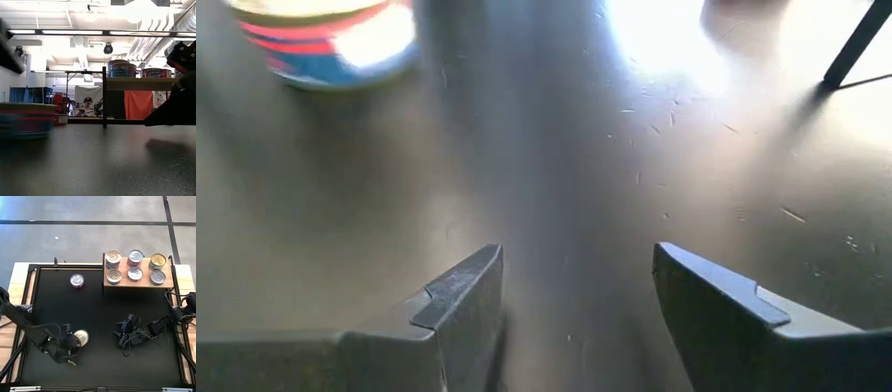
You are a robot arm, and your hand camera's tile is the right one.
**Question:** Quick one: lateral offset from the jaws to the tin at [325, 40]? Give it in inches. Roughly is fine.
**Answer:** left: 5 inches

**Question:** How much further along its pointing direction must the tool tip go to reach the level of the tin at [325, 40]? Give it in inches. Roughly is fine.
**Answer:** 4 inches

